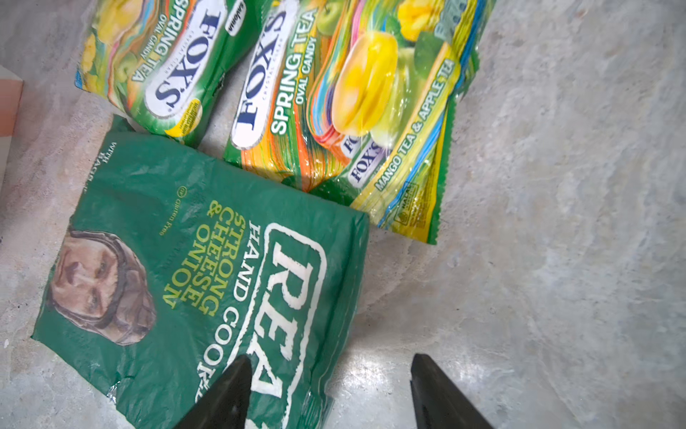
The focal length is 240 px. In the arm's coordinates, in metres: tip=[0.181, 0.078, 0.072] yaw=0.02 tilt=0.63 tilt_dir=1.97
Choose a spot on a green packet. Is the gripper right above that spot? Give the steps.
Green packet: pixel (196, 274)
Spot straight below the gripper: (355, 323)
Offset right in the image ≈ -0.101 m
Offset up in the image ≈ 0.031 m
Image right, in the arm's axes = (cos(yaw), sin(yaw)) = (cos(0.02), sin(0.02)) = (1.000, 0.020)
Image up, in the arm's axes = (-sin(yaw), cos(yaw)) = (-0.020, 1.000)
Move = offset right × image right + offset up × image up = -0.101 × (1.000, 0.020) + 0.031 × (-0.020, 1.000) = (-0.102, 0.029) m
Goal = tip + move = (0.181, 0.078) + (-0.102, 0.029) = (0.079, 0.107) m
Length of the move = √((-0.102)² + 0.029²) = 0.106 m
Lined up (within 0.02 m)? 0.106 ≥ 0.02, so no
